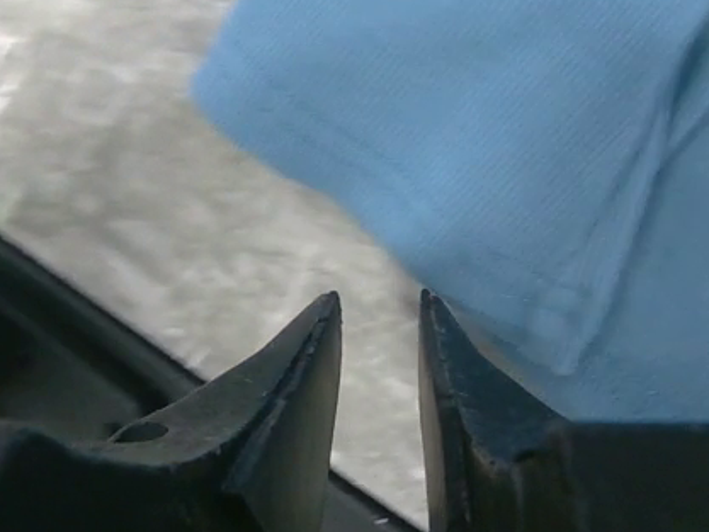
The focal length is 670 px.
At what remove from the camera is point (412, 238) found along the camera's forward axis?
15.5 cm

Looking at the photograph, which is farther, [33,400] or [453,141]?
[33,400]

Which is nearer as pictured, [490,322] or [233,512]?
[233,512]

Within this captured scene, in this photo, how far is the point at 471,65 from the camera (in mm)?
139

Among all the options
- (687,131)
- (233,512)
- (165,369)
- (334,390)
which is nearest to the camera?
(233,512)

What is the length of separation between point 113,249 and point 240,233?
48 mm

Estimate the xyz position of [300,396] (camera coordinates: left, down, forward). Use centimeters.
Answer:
(0.8, 2.0, 10.3)

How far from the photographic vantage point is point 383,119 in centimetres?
15.2

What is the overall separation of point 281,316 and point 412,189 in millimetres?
59

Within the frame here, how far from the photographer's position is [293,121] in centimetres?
16.0

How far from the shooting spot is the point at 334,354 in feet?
0.484

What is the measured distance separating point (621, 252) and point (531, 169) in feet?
0.086

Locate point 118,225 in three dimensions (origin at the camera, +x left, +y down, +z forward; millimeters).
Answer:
(70, -12, 204)

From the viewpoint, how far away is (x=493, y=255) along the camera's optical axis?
14.7cm

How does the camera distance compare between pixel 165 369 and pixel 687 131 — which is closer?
pixel 687 131

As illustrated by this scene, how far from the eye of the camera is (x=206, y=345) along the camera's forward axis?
0.671 feet

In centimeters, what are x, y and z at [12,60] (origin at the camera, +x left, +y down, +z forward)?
(10.1, -6.1, 20.1)

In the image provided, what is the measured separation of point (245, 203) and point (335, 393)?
5.7 cm

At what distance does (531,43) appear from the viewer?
0.132m

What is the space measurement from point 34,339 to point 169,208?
70 mm

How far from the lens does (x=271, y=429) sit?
8.4cm

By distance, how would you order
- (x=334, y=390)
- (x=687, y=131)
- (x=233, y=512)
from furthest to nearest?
1. (x=334, y=390)
2. (x=687, y=131)
3. (x=233, y=512)
